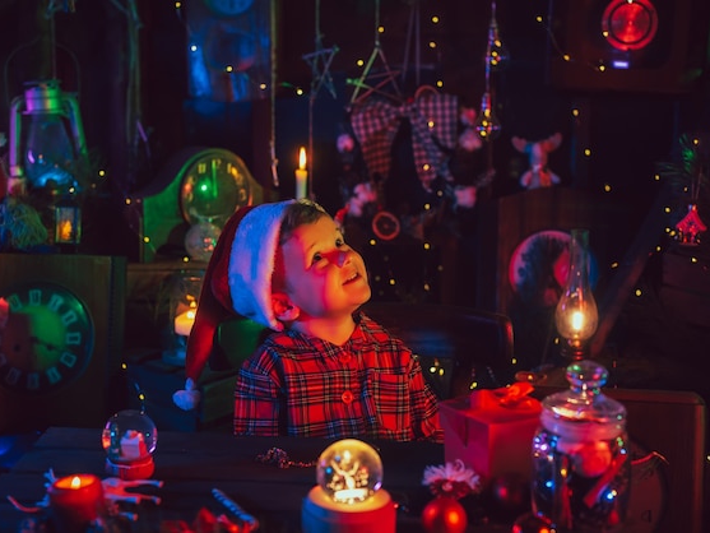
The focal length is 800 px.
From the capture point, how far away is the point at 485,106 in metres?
4.51

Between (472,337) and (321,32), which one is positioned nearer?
(472,337)

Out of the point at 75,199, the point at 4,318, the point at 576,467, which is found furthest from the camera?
the point at 75,199

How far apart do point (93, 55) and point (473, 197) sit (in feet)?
8.58

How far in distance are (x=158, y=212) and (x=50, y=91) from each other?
867 mm

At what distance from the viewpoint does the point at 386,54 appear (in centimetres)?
531

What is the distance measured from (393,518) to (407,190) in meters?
4.34

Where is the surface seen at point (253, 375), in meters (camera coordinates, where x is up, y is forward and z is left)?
(-0.30, 2.20, 0.28)

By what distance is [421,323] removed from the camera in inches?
105

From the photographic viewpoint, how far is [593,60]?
13.9ft

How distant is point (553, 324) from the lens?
4.48 metres

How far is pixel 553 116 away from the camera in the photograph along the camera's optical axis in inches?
207

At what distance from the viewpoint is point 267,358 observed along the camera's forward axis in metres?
2.22

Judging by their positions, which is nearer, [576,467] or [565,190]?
[576,467]

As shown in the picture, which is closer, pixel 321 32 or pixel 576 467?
pixel 576 467

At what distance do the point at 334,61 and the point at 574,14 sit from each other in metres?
1.71

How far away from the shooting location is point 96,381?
3.57 metres

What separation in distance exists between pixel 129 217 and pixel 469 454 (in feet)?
10.9

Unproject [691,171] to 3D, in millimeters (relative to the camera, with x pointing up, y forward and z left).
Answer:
(401, 3386, -1422)

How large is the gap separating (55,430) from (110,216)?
116 inches

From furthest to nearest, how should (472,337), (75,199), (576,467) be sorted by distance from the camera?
1. (75,199)
2. (472,337)
3. (576,467)

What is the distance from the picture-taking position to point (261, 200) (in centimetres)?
487

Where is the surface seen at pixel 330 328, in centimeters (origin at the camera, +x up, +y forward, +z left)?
(-18, 229, 7)
